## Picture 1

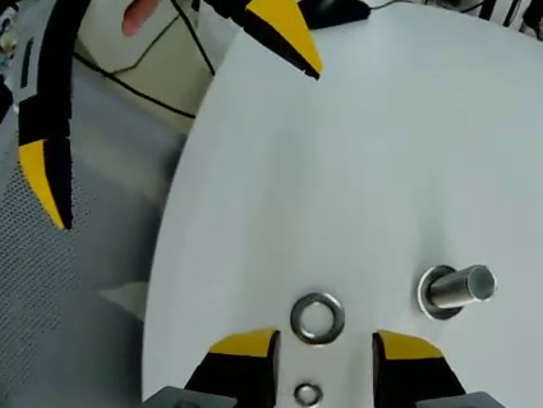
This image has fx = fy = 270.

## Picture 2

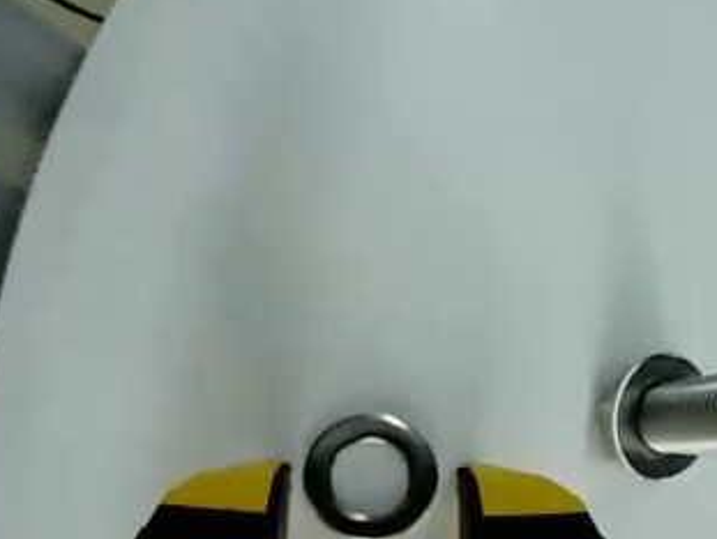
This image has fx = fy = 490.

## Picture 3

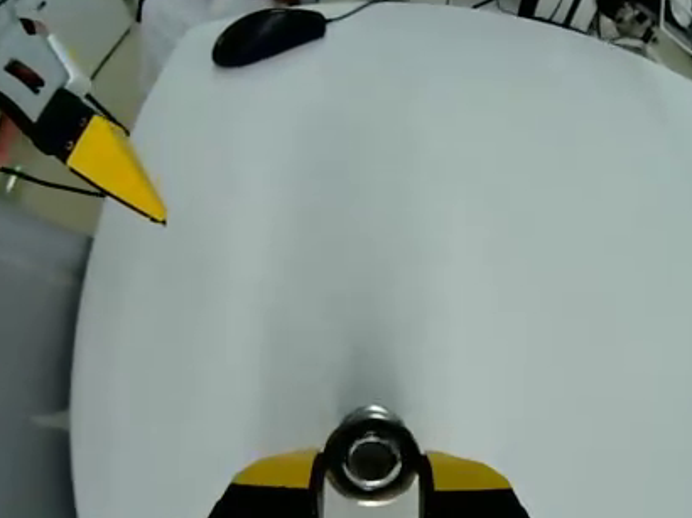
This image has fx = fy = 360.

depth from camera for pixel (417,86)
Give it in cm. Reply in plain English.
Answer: Looking through the camera, pixel (417,86) is about 26.4 centimeters away.
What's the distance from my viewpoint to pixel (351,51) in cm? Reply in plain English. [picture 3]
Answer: Relative to the camera, pixel (351,51) sits at a depth of 28.8 centimeters.
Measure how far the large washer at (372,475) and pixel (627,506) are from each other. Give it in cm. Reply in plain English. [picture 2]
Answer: Straight-line distance, the large washer at (372,475) to pixel (627,506): 7.6 centimeters.
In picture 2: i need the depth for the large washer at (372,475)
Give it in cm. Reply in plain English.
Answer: The camera is separated from the large washer at (372,475) by 12.1 centimeters.
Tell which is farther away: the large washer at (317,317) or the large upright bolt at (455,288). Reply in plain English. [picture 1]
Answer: Of the large washer at (317,317) and the large upright bolt at (455,288), the one farther from the camera is the large washer.
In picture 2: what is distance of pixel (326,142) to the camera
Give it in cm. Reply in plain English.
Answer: The camera sees pixel (326,142) at a depth of 15.1 centimeters.
